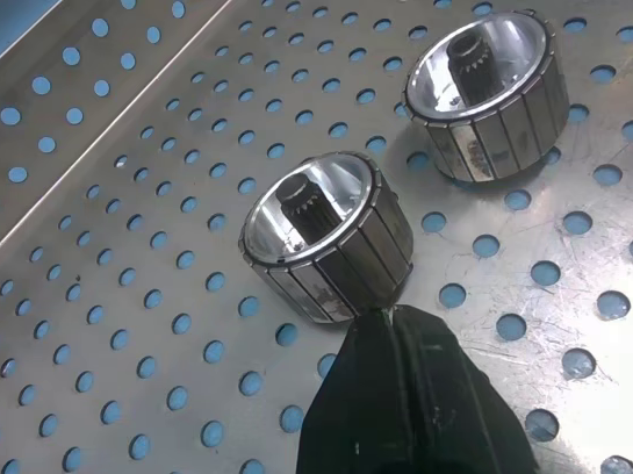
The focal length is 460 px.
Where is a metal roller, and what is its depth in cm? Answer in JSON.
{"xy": [318, 266], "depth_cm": 10.0}
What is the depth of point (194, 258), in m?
0.145
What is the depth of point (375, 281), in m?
0.108
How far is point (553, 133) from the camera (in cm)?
11.3
